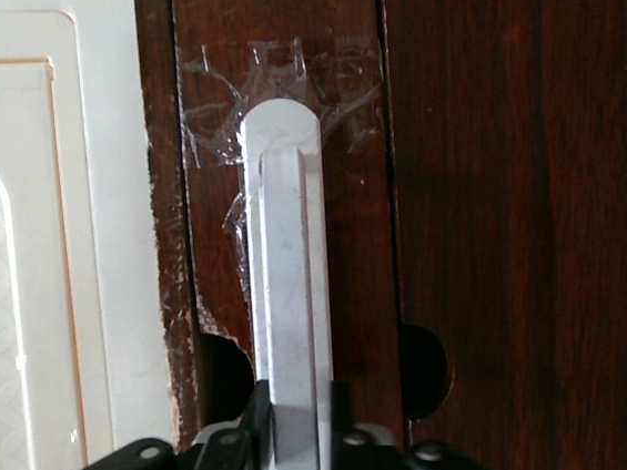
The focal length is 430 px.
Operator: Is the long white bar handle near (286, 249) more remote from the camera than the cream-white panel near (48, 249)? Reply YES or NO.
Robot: NO
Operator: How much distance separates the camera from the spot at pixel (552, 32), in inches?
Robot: 6.8in
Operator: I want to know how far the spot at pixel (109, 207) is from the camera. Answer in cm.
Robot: 18.6cm
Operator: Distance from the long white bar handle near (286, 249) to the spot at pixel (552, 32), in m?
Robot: 0.141m
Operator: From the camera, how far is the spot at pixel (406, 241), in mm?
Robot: 176mm
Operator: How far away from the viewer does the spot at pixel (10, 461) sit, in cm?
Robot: 19.2cm
